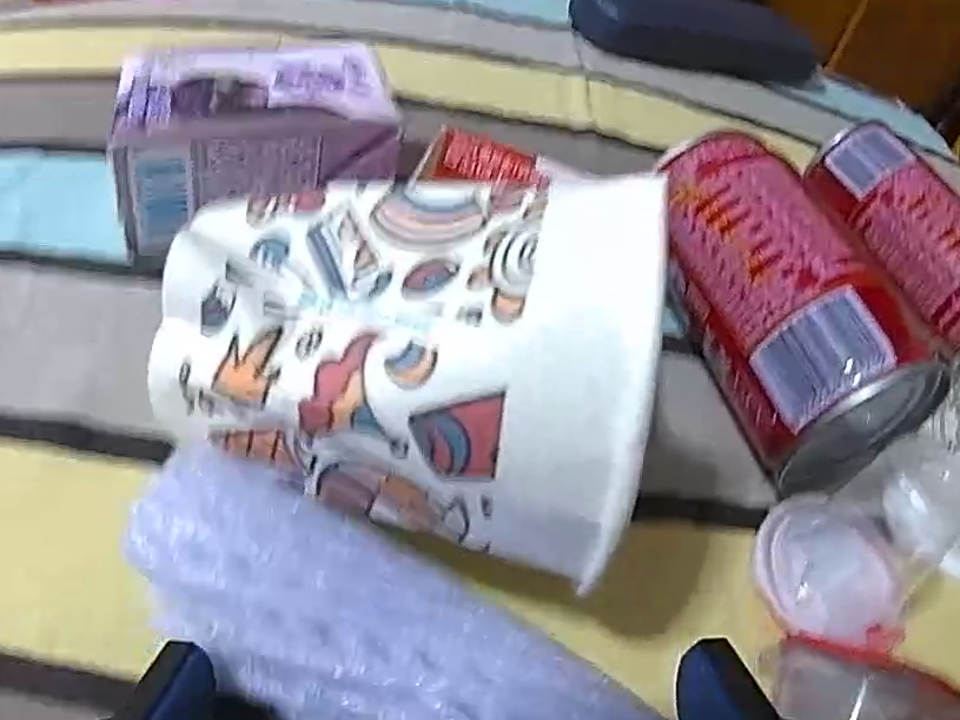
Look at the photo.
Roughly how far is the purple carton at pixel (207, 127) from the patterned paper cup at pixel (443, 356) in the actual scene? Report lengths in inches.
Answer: ~3.7in
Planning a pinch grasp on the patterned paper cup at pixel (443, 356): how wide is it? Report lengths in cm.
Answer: ~5.5cm
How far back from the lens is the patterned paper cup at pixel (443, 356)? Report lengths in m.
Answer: ~0.097m
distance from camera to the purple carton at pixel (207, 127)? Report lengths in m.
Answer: ~0.145m
